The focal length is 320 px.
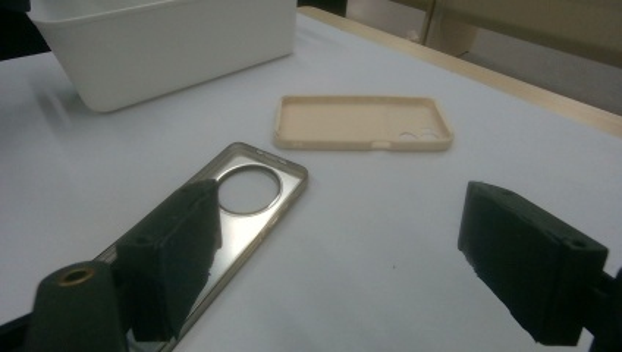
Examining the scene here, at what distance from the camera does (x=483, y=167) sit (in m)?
0.28

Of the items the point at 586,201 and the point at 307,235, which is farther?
the point at 586,201

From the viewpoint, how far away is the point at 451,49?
1.95m

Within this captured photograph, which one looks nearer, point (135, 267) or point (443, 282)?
point (135, 267)

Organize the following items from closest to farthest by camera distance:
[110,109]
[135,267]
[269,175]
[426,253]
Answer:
1. [135,267]
2. [426,253]
3. [269,175]
4. [110,109]

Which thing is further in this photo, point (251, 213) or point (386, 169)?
point (386, 169)

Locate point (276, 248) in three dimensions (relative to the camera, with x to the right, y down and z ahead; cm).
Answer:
(-2.3, 4.9, 21.7)

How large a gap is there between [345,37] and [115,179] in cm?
37.9

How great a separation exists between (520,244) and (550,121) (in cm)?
33.1

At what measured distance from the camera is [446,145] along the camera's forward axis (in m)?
0.29

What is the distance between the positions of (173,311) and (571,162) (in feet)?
1.11

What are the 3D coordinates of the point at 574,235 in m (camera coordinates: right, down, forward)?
(0.056, 0.013, 0.067)

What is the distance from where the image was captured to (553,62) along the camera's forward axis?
2.00m

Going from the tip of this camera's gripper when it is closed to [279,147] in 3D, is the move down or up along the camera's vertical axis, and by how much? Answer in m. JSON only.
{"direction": "up", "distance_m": 0.033}

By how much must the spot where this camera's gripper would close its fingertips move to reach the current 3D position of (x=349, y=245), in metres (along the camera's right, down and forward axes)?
(0.018, 0.041, 0.106)

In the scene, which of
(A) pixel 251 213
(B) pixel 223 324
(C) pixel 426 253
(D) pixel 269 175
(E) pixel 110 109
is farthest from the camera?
(E) pixel 110 109

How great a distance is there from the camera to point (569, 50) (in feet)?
4.29

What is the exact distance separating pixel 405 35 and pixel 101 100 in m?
2.26

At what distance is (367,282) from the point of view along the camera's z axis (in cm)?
19.9

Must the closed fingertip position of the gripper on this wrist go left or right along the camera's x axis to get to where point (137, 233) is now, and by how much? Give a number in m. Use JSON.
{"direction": "left", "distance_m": 0.045}

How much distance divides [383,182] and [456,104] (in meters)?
0.16

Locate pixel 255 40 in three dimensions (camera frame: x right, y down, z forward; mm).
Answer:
(-66, -165, 387)

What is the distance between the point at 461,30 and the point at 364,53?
5.998ft

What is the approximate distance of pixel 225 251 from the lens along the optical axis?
0.21m

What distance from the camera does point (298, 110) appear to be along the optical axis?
13.33 inches

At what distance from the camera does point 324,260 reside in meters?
0.21

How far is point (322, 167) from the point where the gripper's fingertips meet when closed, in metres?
0.16
